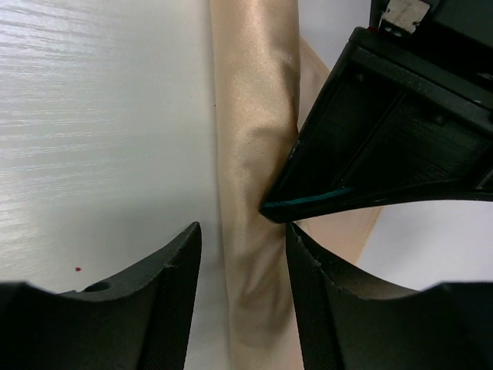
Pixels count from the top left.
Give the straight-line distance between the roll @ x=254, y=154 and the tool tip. 3.7 cm
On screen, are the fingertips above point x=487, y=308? yes
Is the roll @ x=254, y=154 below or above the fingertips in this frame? above
